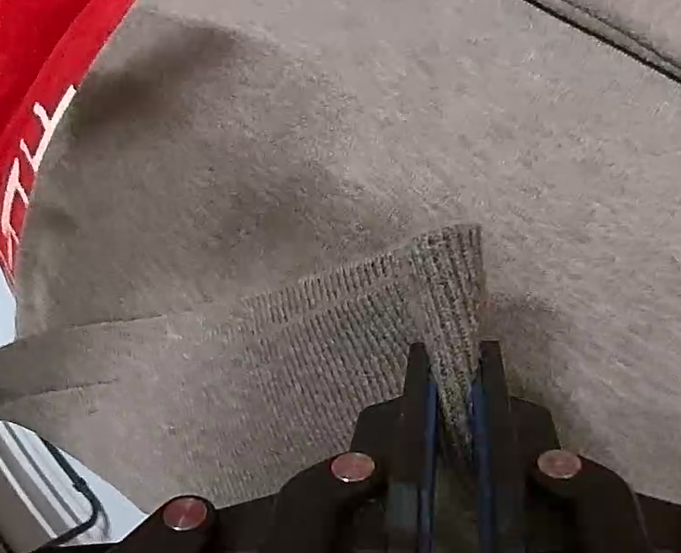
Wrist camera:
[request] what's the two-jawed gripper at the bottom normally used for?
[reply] grasping and holding objects
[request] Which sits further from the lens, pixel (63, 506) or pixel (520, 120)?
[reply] pixel (63, 506)
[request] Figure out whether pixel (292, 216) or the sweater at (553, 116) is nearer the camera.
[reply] sweater at (553, 116)
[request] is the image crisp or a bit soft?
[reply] It's a bit soft and grainy, though the ribbing on the knit is still readable.
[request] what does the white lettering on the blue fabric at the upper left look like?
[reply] The fabric with the white lettering is red, not blue, and only part of the lettering is in view.
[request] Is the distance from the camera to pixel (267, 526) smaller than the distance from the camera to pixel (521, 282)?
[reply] yes
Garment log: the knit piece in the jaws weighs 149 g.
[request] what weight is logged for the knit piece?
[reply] 149 g
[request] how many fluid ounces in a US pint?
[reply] 16 fluid ounces
